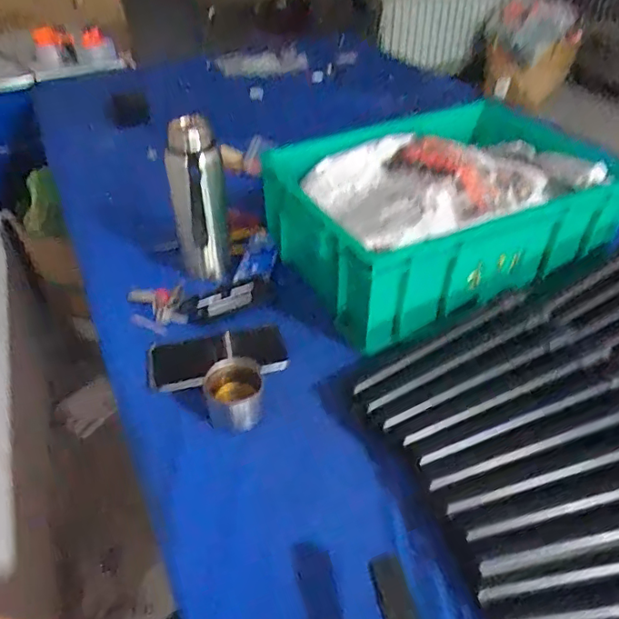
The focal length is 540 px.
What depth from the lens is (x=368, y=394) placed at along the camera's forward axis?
556 mm

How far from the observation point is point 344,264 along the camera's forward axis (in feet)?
2.011

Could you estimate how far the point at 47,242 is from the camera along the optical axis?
1.230 metres

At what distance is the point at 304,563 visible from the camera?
18.18 inches

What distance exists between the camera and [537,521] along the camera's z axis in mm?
447

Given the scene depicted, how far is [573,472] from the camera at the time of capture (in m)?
0.476

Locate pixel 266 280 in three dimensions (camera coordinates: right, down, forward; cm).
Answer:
(-5.8, -3.9, 71.6)

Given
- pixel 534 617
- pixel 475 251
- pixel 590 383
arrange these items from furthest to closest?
1. pixel 475 251
2. pixel 590 383
3. pixel 534 617

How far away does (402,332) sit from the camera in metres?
0.658

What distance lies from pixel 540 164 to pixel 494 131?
0.188 m

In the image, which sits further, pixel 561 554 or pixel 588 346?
pixel 588 346

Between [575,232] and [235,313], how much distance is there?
0.442 metres

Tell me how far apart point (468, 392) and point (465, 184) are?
0.903 ft

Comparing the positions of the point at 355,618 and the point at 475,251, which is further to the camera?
the point at 475,251

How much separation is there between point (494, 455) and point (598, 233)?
38.6cm

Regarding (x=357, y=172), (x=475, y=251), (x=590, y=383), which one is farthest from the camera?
(x=357, y=172)

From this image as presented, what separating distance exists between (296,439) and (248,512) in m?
0.086

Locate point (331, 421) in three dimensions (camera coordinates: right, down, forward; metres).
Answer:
(0.022, 0.115, 0.552)

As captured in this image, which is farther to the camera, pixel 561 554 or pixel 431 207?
pixel 431 207

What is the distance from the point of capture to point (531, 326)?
2.000ft

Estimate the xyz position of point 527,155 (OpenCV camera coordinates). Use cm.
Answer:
(29.7, -21.0, 75.9)

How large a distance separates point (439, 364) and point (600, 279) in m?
0.253

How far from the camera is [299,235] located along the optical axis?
75.4 cm
